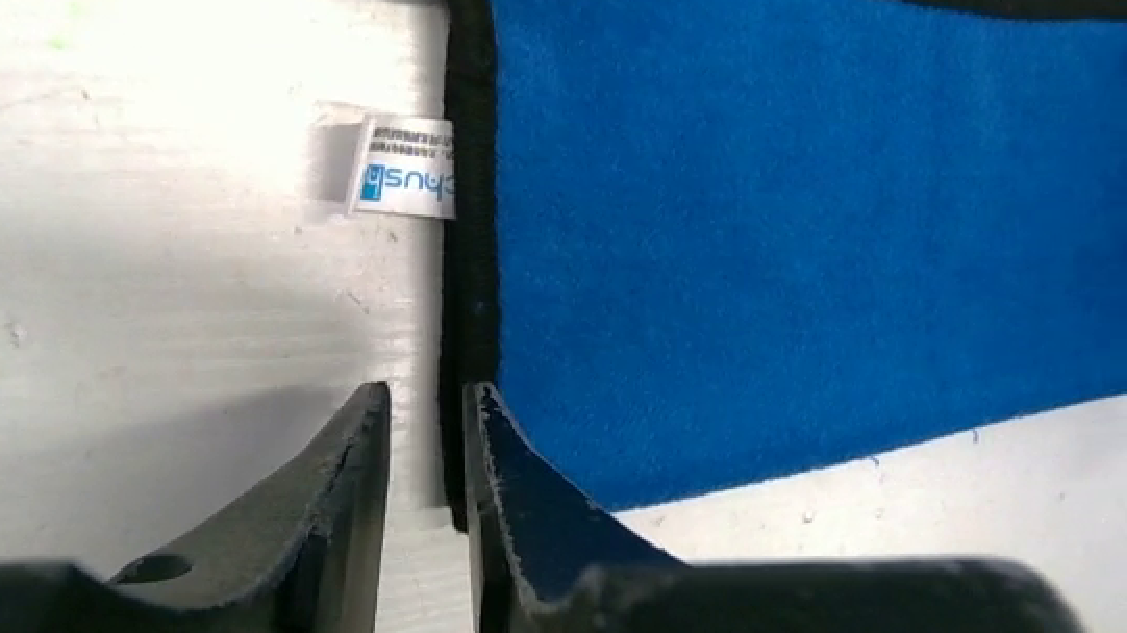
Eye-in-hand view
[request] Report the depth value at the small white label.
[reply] approximately 17 centimeters
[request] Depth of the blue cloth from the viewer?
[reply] approximately 22 centimeters
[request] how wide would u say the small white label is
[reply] approximately 2 centimeters
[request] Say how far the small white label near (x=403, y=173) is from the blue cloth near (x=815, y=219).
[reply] approximately 12 centimeters
